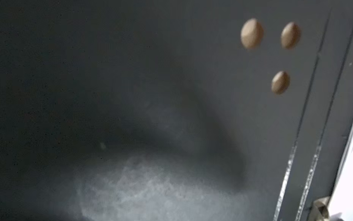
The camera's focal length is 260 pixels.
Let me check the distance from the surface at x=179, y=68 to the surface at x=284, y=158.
5.4 centimetres
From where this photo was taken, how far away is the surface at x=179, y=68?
7.2 centimetres
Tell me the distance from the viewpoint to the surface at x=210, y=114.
7.8 centimetres
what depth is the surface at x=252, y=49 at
7.6 centimetres
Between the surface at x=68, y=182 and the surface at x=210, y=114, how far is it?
4.3 centimetres
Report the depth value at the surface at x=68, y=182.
7.3 centimetres
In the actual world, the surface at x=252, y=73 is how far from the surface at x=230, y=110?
1.3 centimetres
